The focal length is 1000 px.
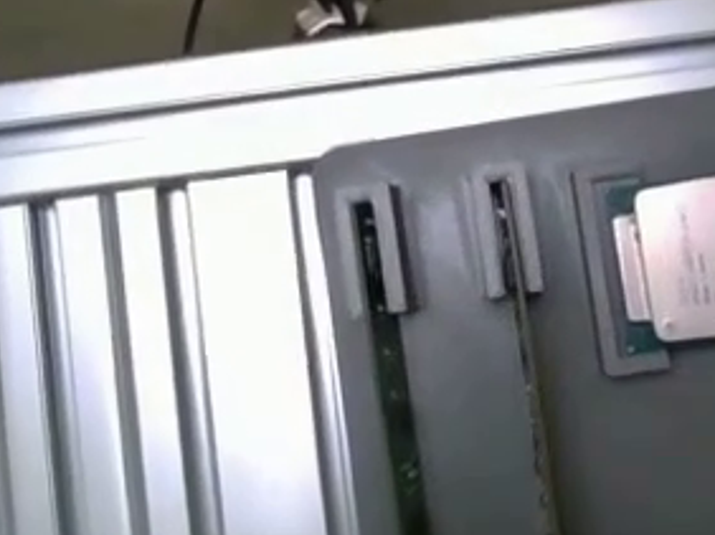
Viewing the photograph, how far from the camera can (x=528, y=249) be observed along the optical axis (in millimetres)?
255

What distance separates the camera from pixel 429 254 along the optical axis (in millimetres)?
281

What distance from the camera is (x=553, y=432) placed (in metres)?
0.275

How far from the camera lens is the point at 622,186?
0.871 ft

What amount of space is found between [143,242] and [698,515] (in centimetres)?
17.9

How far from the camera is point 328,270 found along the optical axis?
285 millimetres

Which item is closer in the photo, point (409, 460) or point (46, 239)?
point (409, 460)

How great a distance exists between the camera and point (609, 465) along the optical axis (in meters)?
0.273

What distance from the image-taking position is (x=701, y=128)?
27.1cm

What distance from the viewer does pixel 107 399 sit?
0.306m

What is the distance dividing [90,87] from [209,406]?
103mm

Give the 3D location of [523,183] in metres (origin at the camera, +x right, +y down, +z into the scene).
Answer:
(0.043, -0.022, 0.255)

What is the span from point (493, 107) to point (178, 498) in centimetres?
14.8

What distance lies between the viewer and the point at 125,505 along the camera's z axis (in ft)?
0.999

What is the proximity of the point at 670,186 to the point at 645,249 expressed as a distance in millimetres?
18

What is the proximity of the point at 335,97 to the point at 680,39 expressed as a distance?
0.339 feet

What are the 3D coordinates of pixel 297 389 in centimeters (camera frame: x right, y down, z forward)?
(-1.7, 3.6, 30.0)

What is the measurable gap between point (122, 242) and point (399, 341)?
0.301ft

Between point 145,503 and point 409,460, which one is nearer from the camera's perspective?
point 409,460

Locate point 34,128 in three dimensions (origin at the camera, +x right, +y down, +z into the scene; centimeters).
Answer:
(-9.8, -4.3, 31.3)
